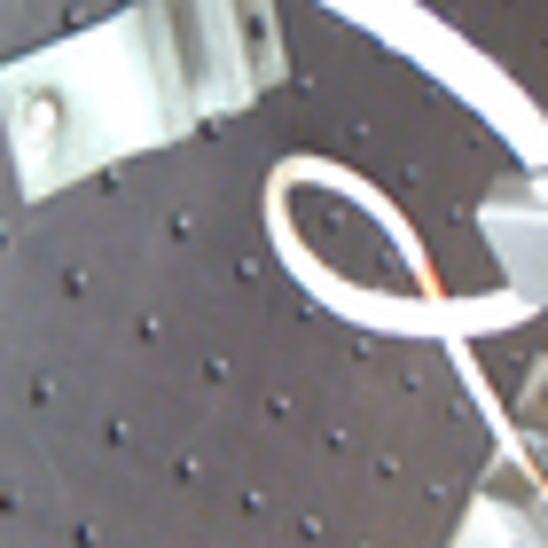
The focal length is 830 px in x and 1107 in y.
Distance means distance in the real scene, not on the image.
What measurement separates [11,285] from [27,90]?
40 millimetres

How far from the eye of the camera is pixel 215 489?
10.04 inches

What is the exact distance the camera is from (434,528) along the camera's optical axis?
0.993 feet

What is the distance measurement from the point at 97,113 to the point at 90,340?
0.05 m

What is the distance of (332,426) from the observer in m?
0.28

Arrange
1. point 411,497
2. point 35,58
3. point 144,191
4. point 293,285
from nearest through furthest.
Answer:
1. point 35,58
2. point 144,191
3. point 293,285
4. point 411,497

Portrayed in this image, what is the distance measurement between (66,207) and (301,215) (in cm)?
7.8

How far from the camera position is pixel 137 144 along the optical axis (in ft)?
0.77

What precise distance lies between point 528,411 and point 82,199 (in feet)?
0.62

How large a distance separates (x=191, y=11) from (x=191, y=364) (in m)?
0.08

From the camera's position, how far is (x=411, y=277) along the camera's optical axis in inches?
11.47

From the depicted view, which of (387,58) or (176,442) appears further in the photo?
(387,58)

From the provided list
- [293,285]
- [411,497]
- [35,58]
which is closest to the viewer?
[35,58]

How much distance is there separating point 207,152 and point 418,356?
9.8 cm

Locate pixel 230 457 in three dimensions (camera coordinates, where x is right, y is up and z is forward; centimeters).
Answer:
(-1.4, -4.3, 25.8)

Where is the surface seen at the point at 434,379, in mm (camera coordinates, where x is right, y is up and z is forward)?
(58, -29, 300)

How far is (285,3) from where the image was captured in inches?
10.29

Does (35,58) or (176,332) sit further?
(176,332)

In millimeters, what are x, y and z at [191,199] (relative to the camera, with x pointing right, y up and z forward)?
(-25, 17, 248)

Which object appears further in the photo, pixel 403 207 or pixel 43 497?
pixel 403 207

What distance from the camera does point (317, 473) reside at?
0.27m

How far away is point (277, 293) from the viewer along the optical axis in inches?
10.40

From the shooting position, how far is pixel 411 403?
294 mm
